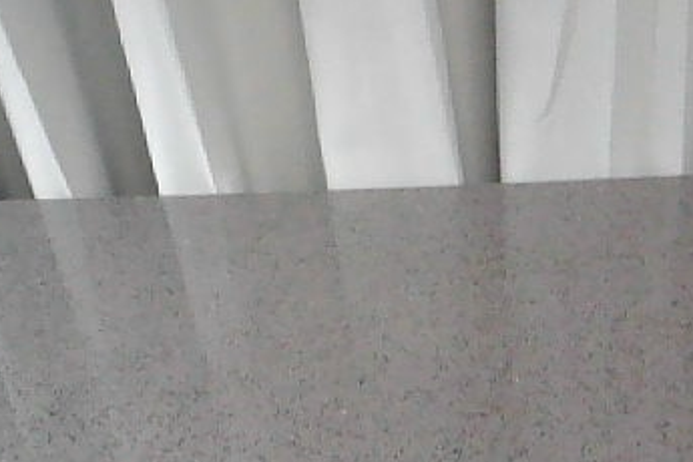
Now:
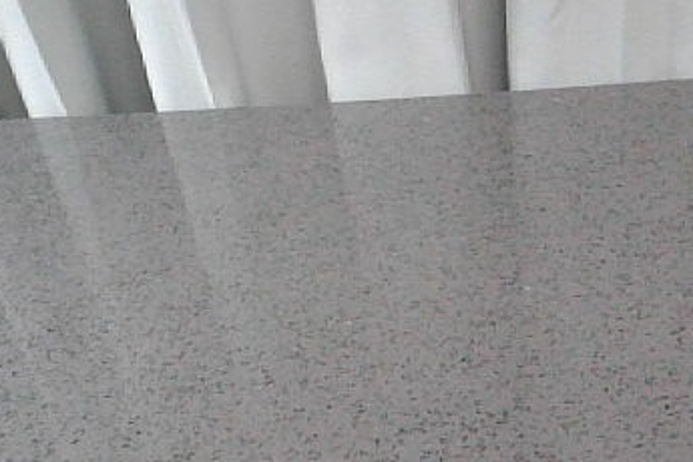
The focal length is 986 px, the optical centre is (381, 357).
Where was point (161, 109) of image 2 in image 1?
[164, 193]
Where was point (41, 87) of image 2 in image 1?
[46, 167]
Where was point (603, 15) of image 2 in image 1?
[590, 114]
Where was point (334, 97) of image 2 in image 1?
[332, 185]
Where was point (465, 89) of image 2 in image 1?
[458, 180]
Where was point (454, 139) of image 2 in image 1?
[448, 230]
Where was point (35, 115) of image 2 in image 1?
[40, 196]
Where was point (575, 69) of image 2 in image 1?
[564, 164]
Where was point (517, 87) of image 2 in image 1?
[508, 180]
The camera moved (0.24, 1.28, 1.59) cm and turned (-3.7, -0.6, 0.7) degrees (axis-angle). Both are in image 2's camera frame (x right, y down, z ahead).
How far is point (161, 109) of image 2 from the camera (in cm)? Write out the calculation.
Match in image 1: (164, 193)
Lens distortion: small
Without the rotation = (164, 193) rotated by (3.7, 0.6, -0.7) degrees = (170, 130)
Parallax in y = 130 − 109 = 21 px
Pixels from centre = 130 − 357 = -227 px
Depth = (focal length × move down − pixels from centre × move ahead) / parallax = (986 × 1.28 − (-227) × 1.59) / 21 = (1262.08 − (-360.93)) / 21 = 1623.01 / 21 = 77.3 cm
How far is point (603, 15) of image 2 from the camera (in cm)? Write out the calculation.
Match in image 1: (590, 114)
Lens distortion: small
Without the rotation = (590, 114) rotated by (3.7, 0.6, -0.7) degrees = (601, 42)
Parallax in y = 42 − 15 = 27 px
Pixels from centre = 42 − 357 = -315 px
Depth = (focal length × move down − pixels from centre × move ahead) / parallax = (986 × 1.28 − (-315) × 1.59) / 27 = (1262.08 − (-500.85)) / 27 = 1762.93 / 27 = 65.3 cm
